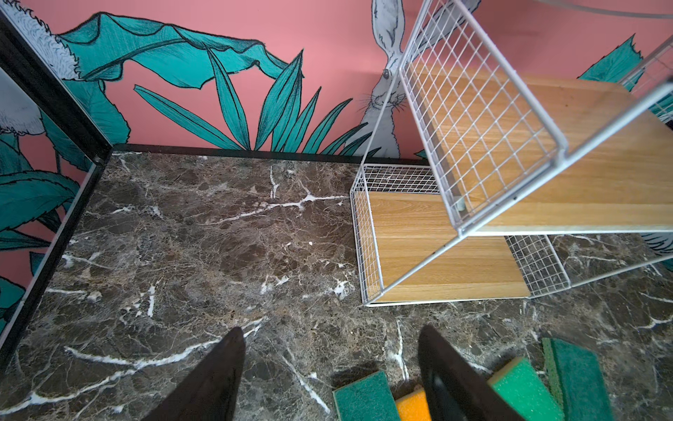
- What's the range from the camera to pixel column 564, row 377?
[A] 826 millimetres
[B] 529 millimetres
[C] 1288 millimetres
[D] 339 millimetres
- D
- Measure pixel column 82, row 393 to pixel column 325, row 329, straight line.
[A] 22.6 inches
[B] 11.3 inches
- B
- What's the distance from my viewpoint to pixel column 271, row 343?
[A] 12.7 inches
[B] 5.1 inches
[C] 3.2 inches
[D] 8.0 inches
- A
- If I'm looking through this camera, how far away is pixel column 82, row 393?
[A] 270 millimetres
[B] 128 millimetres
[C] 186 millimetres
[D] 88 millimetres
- A
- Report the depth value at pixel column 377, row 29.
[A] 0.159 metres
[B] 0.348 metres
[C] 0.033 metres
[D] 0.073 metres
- B
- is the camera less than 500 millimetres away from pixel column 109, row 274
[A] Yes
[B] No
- A
